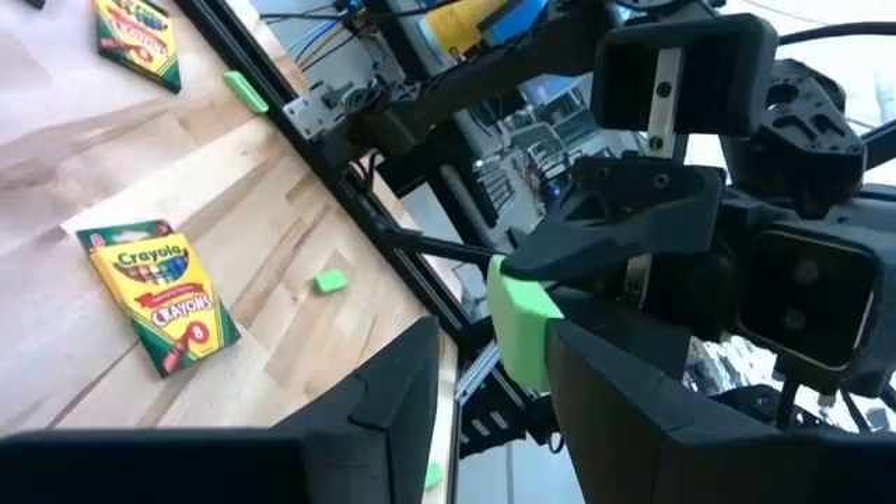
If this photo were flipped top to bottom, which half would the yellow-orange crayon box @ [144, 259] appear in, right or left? left
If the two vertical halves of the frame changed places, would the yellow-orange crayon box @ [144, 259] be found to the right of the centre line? yes
